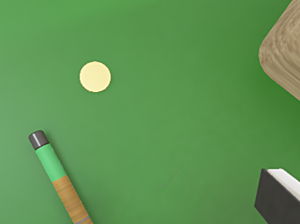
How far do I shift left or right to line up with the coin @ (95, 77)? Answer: Left 0.010 m
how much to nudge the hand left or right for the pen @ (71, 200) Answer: Left 0.025 m
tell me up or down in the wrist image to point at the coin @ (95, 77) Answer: Up
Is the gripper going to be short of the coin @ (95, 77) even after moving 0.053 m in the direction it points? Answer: Yes
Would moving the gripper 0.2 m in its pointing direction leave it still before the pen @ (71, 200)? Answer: No
